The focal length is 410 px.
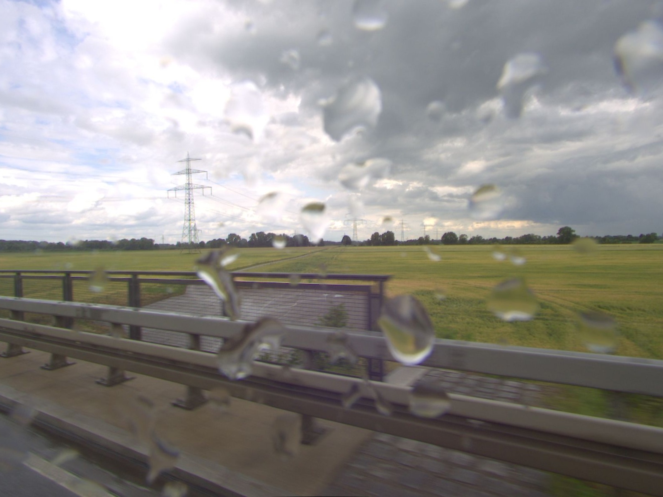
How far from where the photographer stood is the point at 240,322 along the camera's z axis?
4.87 meters

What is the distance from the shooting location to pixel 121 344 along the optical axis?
2480 centimetres

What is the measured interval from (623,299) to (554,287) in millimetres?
9343

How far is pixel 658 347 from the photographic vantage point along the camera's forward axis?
773 inches

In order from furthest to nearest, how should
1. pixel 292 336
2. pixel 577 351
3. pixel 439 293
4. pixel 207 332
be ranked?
pixel 439 293
pixel 207 332
pixel 292 336
pixel 577 351

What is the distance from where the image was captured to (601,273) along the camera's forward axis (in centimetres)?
6435

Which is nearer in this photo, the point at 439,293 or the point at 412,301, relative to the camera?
the point at 412,301

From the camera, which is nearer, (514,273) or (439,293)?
(439,293)

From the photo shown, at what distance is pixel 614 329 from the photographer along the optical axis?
23.8 m

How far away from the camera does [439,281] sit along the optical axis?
55752 millimetres

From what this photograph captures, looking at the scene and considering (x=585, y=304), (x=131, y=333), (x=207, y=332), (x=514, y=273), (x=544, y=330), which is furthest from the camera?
(x=514, y=273)

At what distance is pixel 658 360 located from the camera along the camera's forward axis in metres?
17.9

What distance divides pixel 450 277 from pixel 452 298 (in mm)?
22740

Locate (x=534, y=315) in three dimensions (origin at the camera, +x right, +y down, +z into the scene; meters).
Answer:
(14.38, 4.61, 29.18)

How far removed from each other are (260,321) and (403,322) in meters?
22.5

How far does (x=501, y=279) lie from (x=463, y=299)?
1995 cm

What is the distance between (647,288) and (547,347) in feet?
107

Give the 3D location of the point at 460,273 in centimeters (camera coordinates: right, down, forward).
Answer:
(2129, 405, 6758)

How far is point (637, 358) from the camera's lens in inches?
719

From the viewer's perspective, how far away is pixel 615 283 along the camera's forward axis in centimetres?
4922

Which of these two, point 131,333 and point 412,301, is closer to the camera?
point 131,333

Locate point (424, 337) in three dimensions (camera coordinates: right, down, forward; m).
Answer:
(5.02, 4.64, 22.13)

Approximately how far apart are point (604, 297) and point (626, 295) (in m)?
3.14
